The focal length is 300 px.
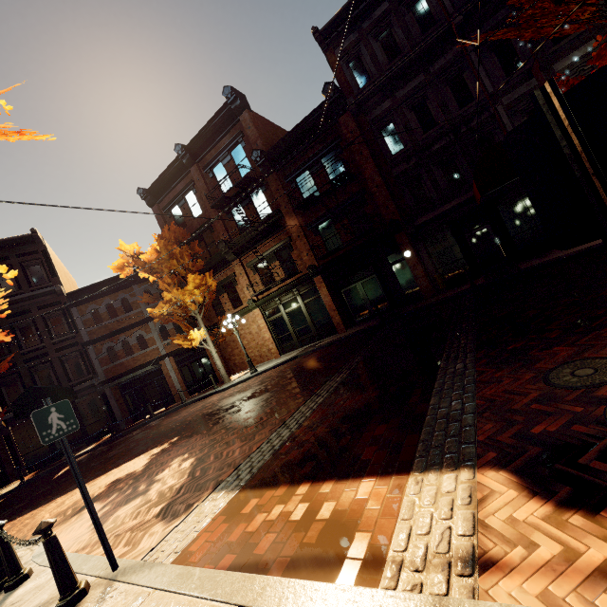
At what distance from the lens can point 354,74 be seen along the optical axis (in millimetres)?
15164

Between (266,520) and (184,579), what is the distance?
88 cm

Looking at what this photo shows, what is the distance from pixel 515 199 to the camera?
42.1 ft

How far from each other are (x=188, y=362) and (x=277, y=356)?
684cm

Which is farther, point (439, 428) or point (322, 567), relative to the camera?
point (439, 428)

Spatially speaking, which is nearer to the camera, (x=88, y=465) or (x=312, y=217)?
(x=88, y=465)

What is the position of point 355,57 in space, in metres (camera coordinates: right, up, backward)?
(2.55, 12.14, -14.97)

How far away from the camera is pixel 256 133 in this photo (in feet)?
57.5

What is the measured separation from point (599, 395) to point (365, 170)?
14.2m

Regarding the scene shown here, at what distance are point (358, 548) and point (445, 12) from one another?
18.7 metres

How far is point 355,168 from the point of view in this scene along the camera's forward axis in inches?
608

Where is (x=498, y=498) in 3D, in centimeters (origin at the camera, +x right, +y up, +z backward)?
(146, -146, -228)

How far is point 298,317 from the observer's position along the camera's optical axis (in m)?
18.7

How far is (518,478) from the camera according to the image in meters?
2.38

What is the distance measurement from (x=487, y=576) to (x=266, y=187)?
18722 millimetres

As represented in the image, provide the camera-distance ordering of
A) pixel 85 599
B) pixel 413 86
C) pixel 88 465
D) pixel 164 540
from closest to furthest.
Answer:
pixel 85 599, pixel 164 540, pixel 88 465, pixel 413 86

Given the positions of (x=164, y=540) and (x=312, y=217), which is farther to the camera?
(x=312, y=217)

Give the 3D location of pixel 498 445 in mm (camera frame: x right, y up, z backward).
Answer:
(1822, -1326, -2838)

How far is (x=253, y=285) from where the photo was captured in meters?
19.9

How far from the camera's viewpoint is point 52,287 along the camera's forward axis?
20109mm

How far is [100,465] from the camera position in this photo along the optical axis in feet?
37.4

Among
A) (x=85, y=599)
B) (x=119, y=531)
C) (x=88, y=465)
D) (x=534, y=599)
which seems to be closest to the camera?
(x=534, y=599)

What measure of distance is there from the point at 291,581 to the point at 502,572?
1.37 metres
